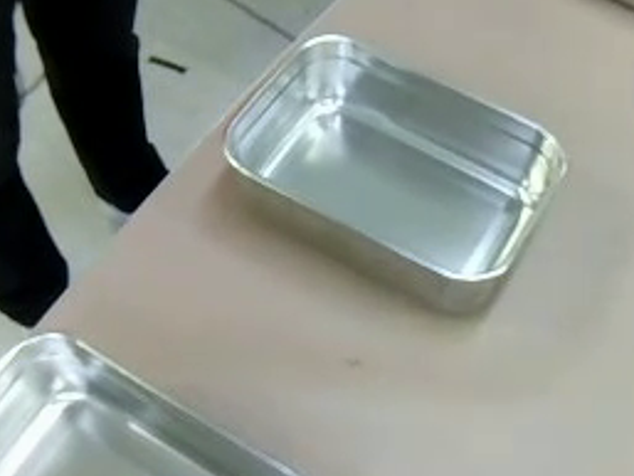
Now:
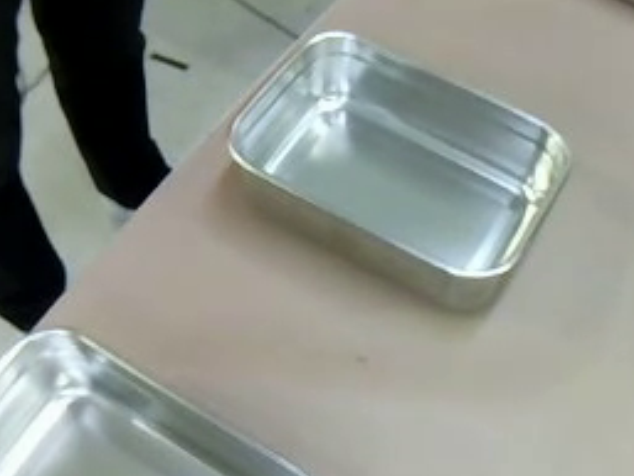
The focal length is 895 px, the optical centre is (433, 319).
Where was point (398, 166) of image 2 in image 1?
[393, 169]
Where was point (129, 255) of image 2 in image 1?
[125, 259]
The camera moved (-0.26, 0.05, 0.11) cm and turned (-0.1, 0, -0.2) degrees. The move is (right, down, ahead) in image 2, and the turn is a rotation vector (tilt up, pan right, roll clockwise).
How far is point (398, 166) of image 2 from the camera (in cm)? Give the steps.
Match in image 1: (393, 169)
Lens distortion: small
With the camera's turn undone = (393, 169) rotated by (0.1, 0, 0.2) degrees = (394, 167)
Parallax in x = 394 − 398 = -4 px, too small to triangulate
Depth by eye ≈ 57.1 cm
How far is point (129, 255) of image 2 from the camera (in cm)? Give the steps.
Match in image 1: (125, 259)
Lens distortion: too large to triangulate
Depth by eye ≈ 51.6 cm
